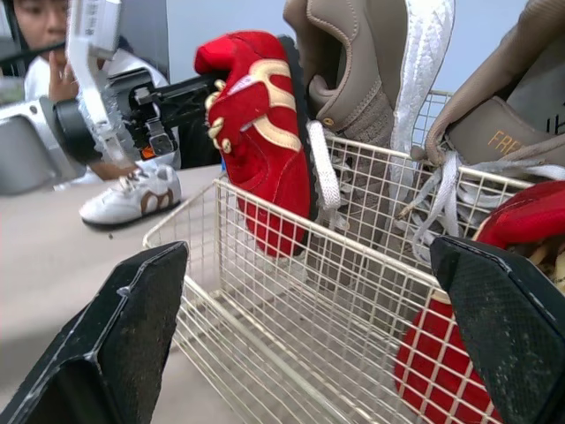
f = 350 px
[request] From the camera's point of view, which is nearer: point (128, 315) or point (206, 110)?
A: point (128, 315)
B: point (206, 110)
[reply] A
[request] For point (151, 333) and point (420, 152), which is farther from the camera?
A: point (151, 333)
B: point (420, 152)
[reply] B
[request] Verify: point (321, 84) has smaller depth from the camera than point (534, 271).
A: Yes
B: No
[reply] B
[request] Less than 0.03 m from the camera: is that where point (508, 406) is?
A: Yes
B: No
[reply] B
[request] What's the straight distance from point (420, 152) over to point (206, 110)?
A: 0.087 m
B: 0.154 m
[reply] B
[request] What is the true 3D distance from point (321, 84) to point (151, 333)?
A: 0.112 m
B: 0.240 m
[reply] B
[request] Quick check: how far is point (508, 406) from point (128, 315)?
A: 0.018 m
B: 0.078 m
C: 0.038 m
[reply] B
